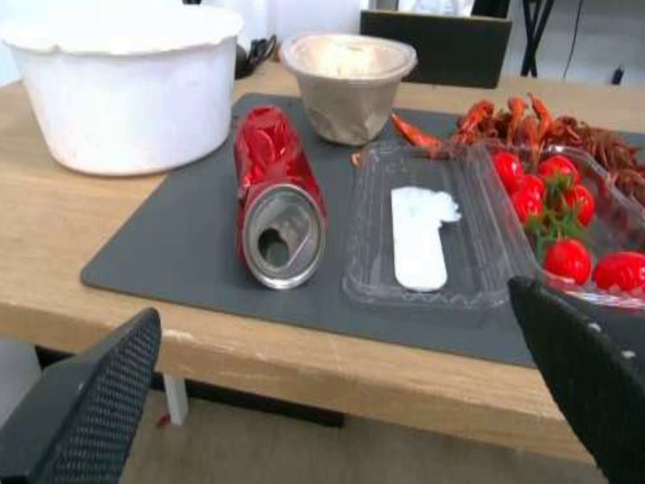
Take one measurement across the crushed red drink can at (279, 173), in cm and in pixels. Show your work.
Physical span ≈ 13.1 cm
Endpoints: (278, 109), (282, 289)
Span in pixels = √((282 - 278)² + (289 - 109)²) = 180 px
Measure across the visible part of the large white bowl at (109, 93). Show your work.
Physical span ≈ 18.3 cm
Endpoints: (31, 100), (232, 84)
Span in pixels = √((232 - 31)² + (100 - 84)²) = 202 px
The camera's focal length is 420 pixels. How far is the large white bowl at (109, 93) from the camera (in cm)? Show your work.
Depth = focal length × physical span / span in pixels = 420 × 18.3 / 202 = 38.0 cm
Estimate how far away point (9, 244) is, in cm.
32.0
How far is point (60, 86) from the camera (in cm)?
35.6
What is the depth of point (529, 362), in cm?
23.5
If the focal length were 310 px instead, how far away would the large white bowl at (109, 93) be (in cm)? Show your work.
Depth = focal length × physical span / span in pixels = 310 × 18.3 / 202 = 28.1 cm
